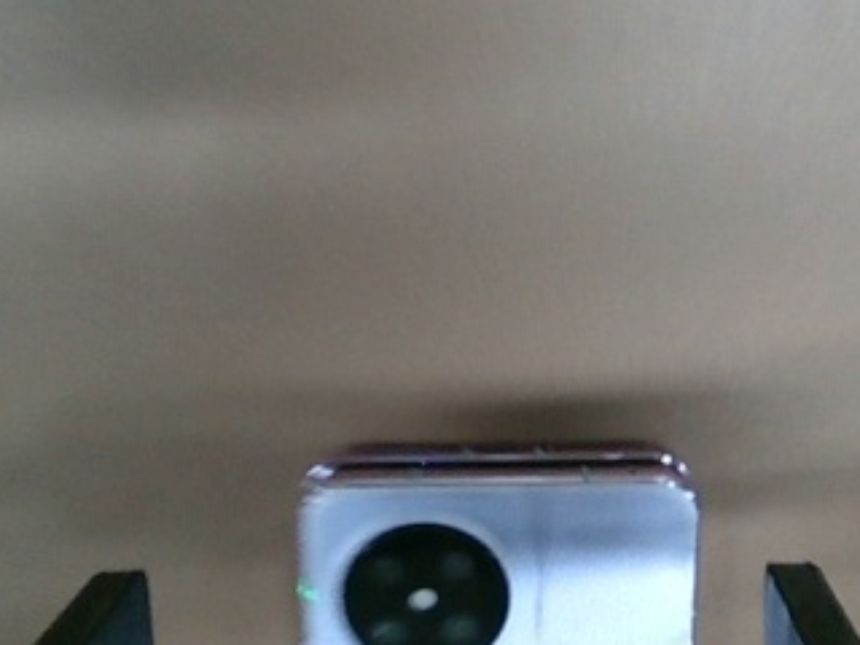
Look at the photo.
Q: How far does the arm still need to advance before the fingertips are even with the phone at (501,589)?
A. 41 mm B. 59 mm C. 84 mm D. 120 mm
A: A. 41 mm
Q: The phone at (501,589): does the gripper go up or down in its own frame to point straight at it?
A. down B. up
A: A. down
